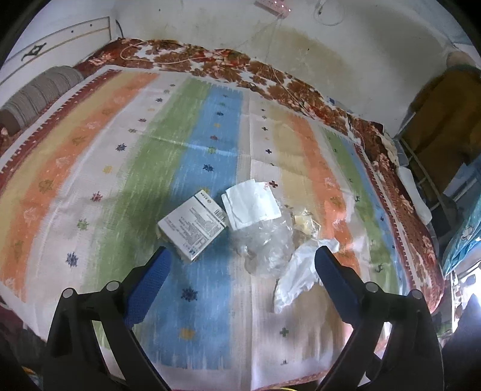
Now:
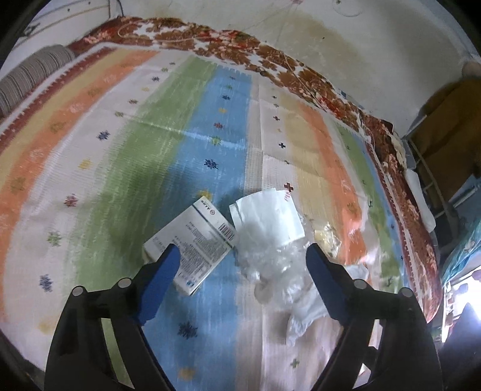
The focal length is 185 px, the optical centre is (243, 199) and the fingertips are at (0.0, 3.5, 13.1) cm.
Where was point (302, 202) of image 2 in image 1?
[286, 196]
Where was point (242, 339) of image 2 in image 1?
[235, 304]
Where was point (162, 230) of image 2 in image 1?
[172, 213]
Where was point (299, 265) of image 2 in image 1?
[277, 239]
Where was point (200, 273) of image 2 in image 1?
[200, 244]
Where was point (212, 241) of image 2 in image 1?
[209, 222]
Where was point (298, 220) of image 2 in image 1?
[275, 204]
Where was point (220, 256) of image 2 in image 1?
[215, 232]
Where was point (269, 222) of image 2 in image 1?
[250, 205]
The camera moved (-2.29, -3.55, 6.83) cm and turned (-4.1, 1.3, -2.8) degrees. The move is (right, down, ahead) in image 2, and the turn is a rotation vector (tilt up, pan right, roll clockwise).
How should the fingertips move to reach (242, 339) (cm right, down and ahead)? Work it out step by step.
Match in image 1: (235, 304)
Lens distortion: too large to triangulate
Depth ≈ 17.4 cm
Right of the camera ≈ -0.1 cm
Down from the camera ≈ 16.7 cm
Offset = (right, down, depth) - fingertips = (-0.1, 16.7, 17.4) - (0.0, 3.5, 13.1) = (-0.1, 13.2, 4.3) cm
Would closing now pinch that exact spot? no
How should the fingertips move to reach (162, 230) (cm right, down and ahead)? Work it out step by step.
Match in image 1: (172, 213)
Lens distortion: small
Without the rotation = (172, 213) rotated by (4.1, -1.3, 2.8) degrees = (167, 196)
Disparity in y = 196 - 230 = -34 px
Pixels from centre = 196 - 199 = -3 px
Depth = (focal length * move down - pixels from centre * move ahead) / disparity = (185 * (-3.55) - (-3) * 6.83) / (-34) = (-656.75 - (-20.49)) / (-34) = -636.26 / (-34) = 18.7 cm
Right of the camera ≈ -8.8 cm
Down from the camera ≈ 3.5 cm
Offset = (right, down, depth) - fingertips = (-8.8, 3.5, 18.7) - (0.0, 3.5, 13.1) = (-8.8, 0.0, 5.6) cm
Would closing now pinch that exact spot? no
